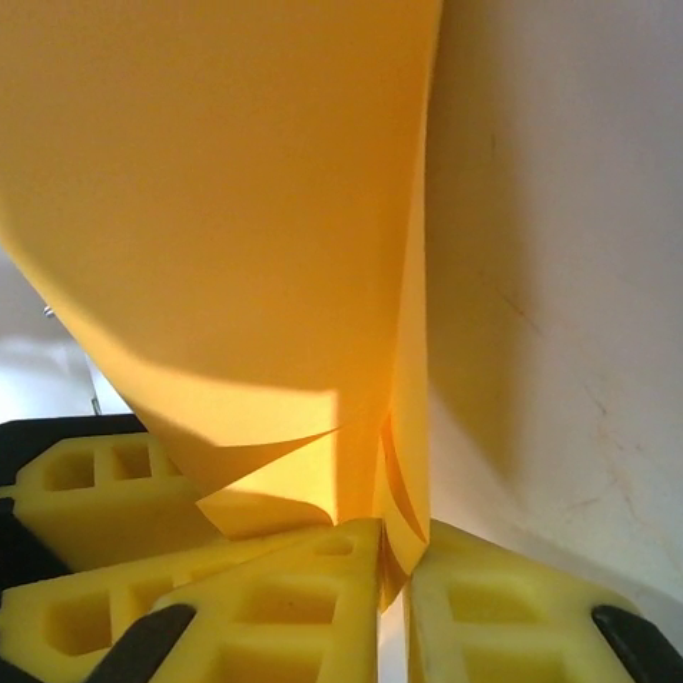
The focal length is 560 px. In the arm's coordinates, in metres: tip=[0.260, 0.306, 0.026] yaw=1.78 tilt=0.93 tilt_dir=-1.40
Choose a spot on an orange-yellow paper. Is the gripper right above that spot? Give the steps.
Orange-yellow paper: pixel (195, 172)
Where the gripper would land: (460, 508)
Offset right in the image ≈ -0.025 m
Offset up in the image ≈ 0.059 m
Image right, in the arm's axes = (cos(yaw), sin(yaw)) = (cos(1.78), sin(1.78)) = (-0.208, 0.978)
Image up, in the arm's axes = (-sin(yaw), cos(yaw)) = (-0.978, -0.208)
Move = offset right × image right + offset up × image up = -0.025 × (-0.208, 0.978) + 0.059 × (-0.978, -0.208) = (-0.053, -0.037) m
Target = tip + move = (0.260, 0.306) + (-0.053, -0.037) = (0.207, 0.269) m
Distance to move = √((-0.053)² + (-0.037)²) = 0.065 m
Lined up (within 0.02 m)? 0.065 ≥ 0.02, so no
